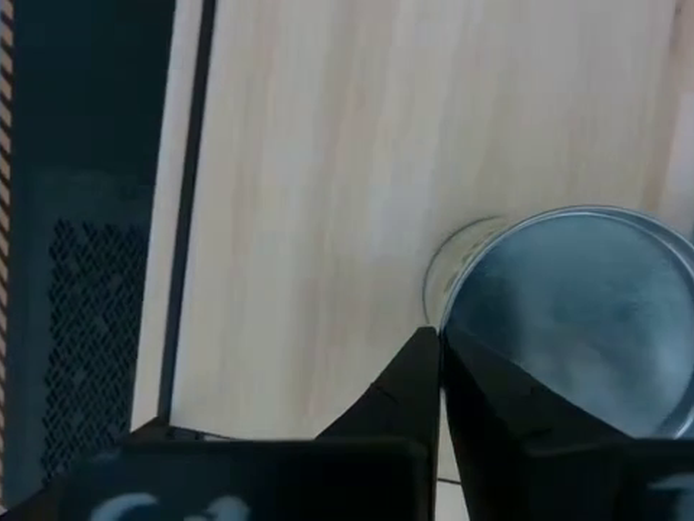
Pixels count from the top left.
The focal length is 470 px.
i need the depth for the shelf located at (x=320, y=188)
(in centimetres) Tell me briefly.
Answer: From the lens, the shelf located at (x=320, y=188) is about 21.4 centimetres away.
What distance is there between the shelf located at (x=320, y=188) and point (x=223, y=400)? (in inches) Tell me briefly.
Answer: The actual distance between the shelf located at (x=320, y=188) and point (x=223, y=400) is close to 4.3 inches.
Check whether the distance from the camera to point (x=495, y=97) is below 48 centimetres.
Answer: Yes.
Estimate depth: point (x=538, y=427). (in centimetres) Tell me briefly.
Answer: Along the camera's viewing axis, point (x=538, y=427) is 5.9 centimetres out.
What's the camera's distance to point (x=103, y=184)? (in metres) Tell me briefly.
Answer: The camera sees point (x=103, y=184) at a depth of 0.766 metres.
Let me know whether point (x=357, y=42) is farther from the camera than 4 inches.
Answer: Yes.
